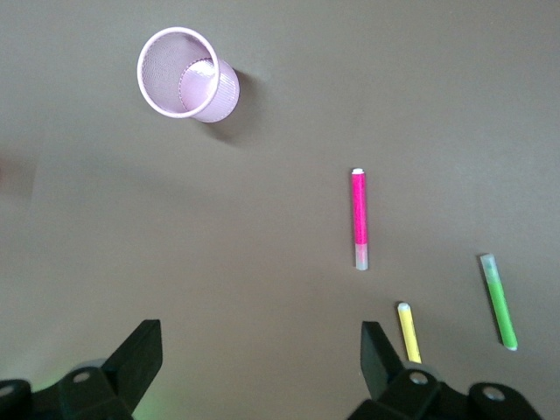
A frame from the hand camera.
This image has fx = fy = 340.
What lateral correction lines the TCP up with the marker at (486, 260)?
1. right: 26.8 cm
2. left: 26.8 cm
1
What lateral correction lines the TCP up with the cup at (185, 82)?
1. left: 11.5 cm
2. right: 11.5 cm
1
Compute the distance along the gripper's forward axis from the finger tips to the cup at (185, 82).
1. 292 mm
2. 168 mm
1
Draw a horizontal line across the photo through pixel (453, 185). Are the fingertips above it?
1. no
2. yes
1
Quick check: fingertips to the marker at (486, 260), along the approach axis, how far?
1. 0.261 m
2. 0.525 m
1
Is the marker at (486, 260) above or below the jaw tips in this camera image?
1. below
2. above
2
